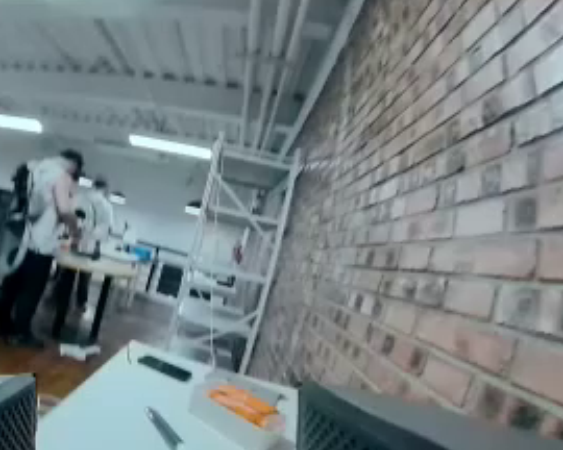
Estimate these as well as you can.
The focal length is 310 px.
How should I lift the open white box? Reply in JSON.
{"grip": "opposite outer sides", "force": "gentle", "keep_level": true, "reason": "so the contents don't spill"}

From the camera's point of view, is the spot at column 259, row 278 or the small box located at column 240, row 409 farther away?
the spot at column 259, row 278

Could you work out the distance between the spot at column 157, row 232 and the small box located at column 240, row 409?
4.1 meters

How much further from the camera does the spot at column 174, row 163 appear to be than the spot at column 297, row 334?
3.1 meters

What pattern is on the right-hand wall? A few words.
Staggered rows of bricks

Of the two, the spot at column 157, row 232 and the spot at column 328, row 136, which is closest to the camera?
the spot at column 328, row 136

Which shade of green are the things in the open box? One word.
Orange

